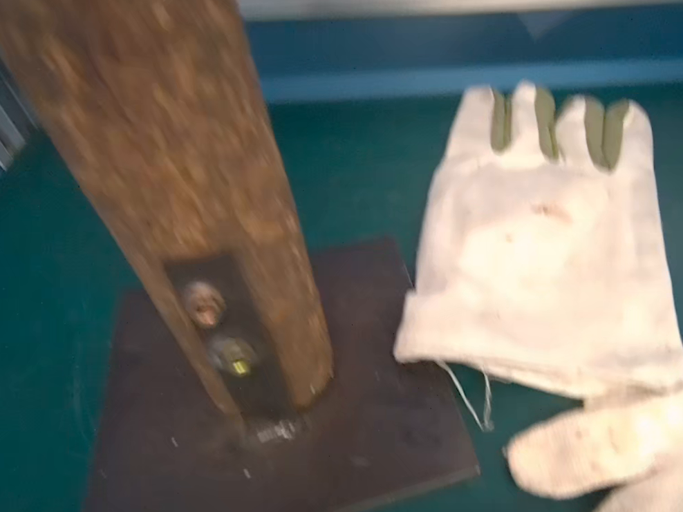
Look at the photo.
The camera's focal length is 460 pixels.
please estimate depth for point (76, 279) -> Roughly 0.271 metres from the viewpoint.
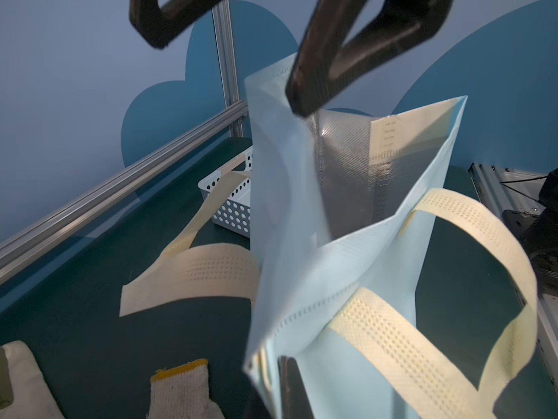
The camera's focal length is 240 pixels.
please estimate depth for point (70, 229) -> Roughly 0.381 metres from the viewpoint.
